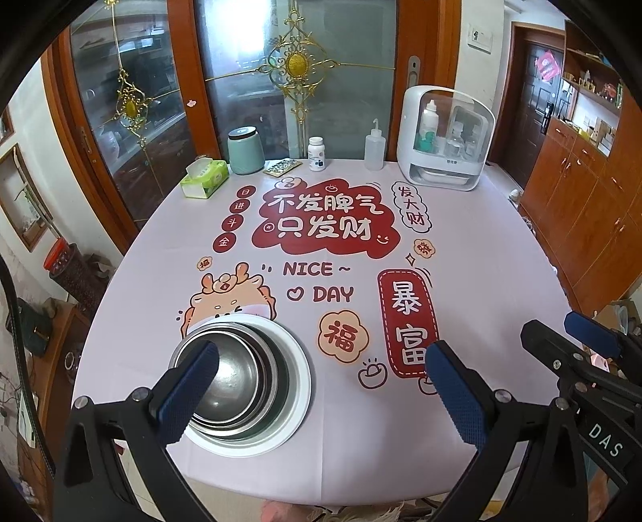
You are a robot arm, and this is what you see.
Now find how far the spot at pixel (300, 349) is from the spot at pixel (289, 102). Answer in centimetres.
About 72.3 centimetres.
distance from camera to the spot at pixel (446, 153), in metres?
0.569 metres, roughly.
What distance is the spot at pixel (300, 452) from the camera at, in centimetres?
Depth: 27.2 centimetres.
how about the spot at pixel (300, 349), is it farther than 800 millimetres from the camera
no
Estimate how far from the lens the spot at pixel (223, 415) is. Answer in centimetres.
About 22.7 centimetres.
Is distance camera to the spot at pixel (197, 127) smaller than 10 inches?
no
